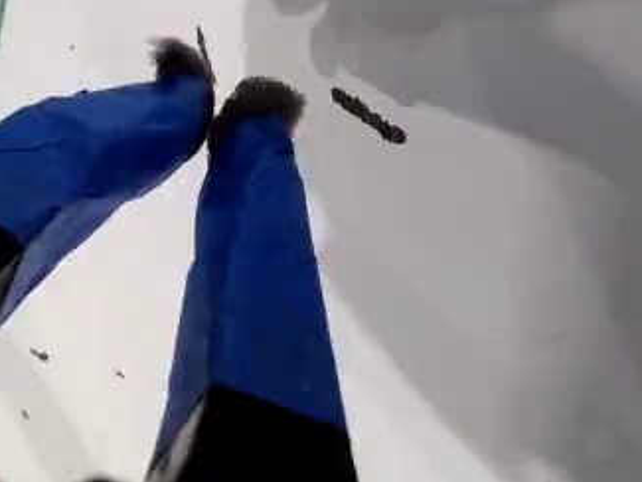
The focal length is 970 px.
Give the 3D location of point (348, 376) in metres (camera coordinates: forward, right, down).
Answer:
(0.207, 0.006, 0.028)

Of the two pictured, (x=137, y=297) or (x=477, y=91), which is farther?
(x=137, y=297)

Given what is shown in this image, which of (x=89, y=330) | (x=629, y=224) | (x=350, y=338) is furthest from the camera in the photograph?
(x=89, y=330)

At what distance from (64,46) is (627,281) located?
0.153 metres

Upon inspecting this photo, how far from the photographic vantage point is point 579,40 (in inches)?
5.82

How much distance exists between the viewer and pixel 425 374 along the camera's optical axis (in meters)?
0.191

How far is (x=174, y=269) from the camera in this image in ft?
0.789

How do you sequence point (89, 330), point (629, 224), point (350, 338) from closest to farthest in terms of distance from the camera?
point (629, 224)
point (350, 338)
point (89, 330)

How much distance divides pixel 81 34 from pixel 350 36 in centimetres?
8.9

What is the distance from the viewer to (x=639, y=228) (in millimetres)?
151

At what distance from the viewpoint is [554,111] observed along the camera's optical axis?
0.154 meters

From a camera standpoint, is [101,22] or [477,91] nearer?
[477,91]

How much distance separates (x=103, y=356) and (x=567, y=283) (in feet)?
0.520

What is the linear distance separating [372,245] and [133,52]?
0.255 feet

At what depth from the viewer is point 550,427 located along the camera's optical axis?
175mm

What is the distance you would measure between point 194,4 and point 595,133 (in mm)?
92

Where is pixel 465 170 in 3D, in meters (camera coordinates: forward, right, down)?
(0.169, 0.024, -0.012)

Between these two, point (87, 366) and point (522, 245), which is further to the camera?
point (87, 366)

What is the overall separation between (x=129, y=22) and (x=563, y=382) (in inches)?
4.88

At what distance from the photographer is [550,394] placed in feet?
0.567

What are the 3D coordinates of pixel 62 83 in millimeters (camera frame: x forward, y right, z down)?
(250, -68, -42)

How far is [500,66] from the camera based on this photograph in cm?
15.8

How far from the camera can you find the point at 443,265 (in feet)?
0.588
